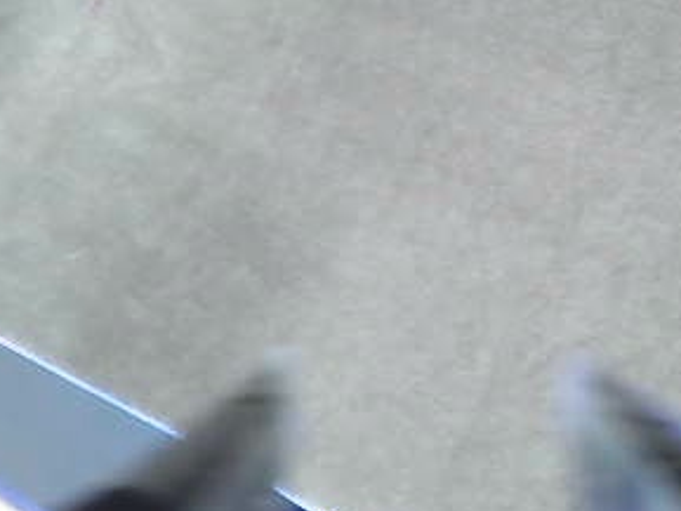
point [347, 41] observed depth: 424 millimeters
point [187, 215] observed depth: 430 millimeters
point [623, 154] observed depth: 366 millimeters
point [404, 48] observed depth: 413 millimeters
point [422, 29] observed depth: 411 millimeters
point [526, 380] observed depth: 358 millimeters
